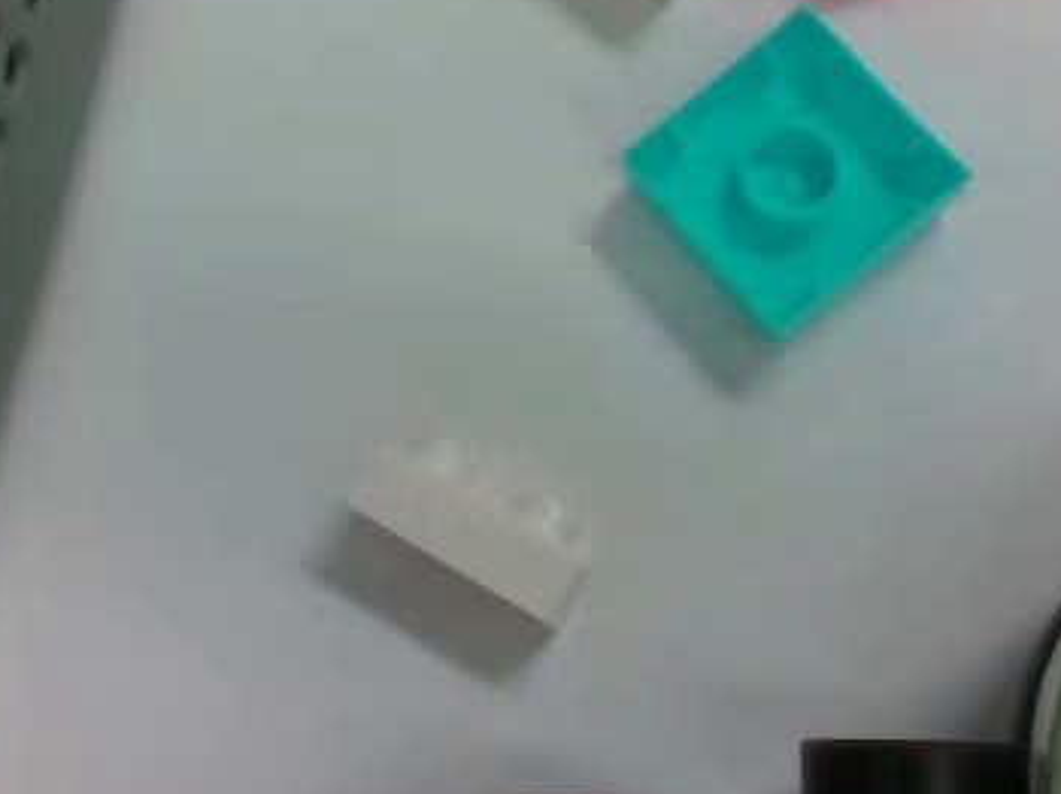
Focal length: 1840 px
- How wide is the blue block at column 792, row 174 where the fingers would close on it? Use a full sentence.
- Side to side, the width of the blue block at column 792, row 174 is about 32 mm.
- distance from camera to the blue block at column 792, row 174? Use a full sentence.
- The camera is separated from the blue block at column 792, row 174 by 244 mm.
